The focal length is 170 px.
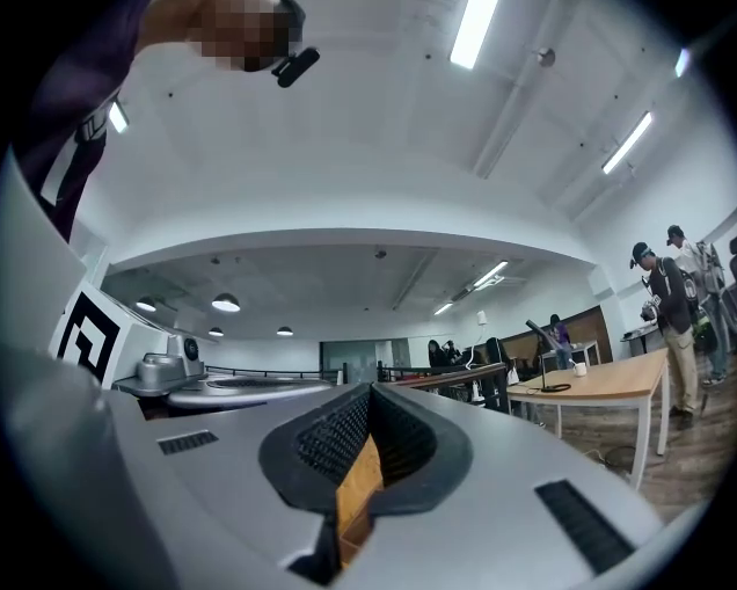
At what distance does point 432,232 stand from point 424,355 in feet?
19.880

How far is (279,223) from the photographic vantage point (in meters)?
1.374

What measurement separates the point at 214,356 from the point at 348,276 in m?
6.007

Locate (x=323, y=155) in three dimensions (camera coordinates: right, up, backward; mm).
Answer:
(-569, 1758, -1832)

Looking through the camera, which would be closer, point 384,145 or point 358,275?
point 384,145

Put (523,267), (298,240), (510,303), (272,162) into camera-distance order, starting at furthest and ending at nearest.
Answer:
1. (510,303)
2. (523,267)
3. (272,162)
4. (298,240)

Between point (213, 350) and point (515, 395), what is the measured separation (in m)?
8.363

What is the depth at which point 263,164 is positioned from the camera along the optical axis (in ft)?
5.589

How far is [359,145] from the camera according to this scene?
1.942m

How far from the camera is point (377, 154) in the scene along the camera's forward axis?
1953mm

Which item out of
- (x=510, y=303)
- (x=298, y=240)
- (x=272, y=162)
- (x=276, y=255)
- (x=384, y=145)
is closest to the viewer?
(x=298, y=240)

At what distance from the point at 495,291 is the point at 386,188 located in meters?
5.609

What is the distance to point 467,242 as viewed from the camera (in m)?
1.646

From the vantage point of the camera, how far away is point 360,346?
6445 millimetres

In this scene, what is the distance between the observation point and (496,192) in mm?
2033

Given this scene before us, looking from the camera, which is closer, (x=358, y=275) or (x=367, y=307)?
(x=358, y=275)

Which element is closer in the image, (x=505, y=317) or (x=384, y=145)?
(x=384, y=145)

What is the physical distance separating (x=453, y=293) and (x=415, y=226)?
17.879 feet

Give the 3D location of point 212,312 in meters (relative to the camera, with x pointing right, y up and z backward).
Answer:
(-6.067, -0.679, -5.488)

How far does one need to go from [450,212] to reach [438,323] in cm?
606.9

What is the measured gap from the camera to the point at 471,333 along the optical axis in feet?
21.338

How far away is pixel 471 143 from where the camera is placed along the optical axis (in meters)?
1.814

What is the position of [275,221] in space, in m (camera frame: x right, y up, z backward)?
(-0.825, 0.645, -1.376)
